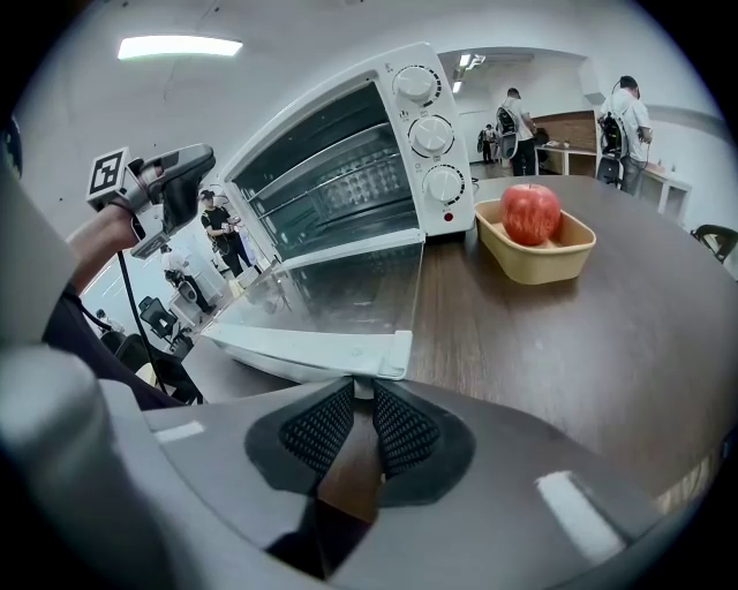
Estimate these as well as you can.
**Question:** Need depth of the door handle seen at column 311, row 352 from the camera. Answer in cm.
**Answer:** 11.7 cm

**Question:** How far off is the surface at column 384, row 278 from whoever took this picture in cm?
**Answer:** 21.6 cm

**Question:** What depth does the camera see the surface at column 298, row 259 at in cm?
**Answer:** 36.3 cm

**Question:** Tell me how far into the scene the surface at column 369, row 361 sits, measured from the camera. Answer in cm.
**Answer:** 10.3 cm

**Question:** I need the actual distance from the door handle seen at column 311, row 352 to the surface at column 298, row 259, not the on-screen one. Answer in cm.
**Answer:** 29.4 cm

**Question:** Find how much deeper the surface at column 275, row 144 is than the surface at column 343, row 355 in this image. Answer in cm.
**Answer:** 10.7 cm

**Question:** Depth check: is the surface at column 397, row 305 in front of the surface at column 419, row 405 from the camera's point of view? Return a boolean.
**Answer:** False

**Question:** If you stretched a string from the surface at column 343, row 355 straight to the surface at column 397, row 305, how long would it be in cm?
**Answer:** 8.6 cm

